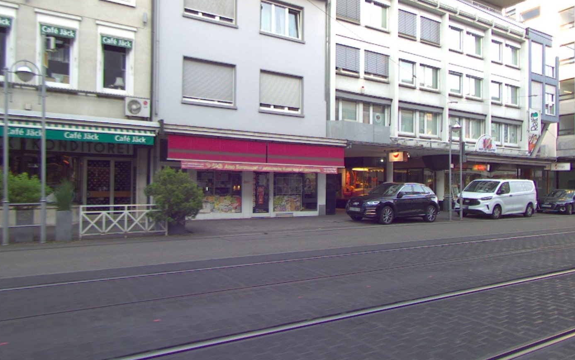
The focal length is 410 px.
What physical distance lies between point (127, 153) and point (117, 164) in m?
3.81

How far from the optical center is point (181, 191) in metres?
12.2

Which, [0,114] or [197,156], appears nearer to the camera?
[0,114]

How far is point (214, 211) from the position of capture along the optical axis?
667 inches

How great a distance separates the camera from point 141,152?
50.0 feet

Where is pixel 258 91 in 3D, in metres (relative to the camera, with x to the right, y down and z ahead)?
(-1.32, -3.84, 18.34)

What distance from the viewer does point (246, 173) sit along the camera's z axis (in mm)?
17799

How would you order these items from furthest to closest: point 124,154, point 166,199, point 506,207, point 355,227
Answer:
1. point 506,207
2. point 124,154
3. point 355,227
4. point 166,199

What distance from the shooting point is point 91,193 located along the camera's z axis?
1509 cm

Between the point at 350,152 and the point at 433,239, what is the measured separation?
1502 cm

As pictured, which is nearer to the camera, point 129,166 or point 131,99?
point 131,99

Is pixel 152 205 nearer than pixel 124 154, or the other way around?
pixel 152 205

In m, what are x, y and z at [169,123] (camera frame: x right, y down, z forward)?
(-4.23, -1.92, 14.21)

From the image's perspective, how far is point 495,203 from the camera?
21.0m

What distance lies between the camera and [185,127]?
14.6 metres

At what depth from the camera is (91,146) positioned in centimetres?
1422

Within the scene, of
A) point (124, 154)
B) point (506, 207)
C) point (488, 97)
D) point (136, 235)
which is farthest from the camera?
point (488, 97)

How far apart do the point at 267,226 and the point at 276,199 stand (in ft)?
14.5

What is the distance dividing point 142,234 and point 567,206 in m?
25.1

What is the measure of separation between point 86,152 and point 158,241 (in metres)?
5.96

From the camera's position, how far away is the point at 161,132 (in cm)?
1560

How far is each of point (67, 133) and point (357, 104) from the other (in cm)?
1466

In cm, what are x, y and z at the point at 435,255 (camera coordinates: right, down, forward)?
(288, 142, 819)
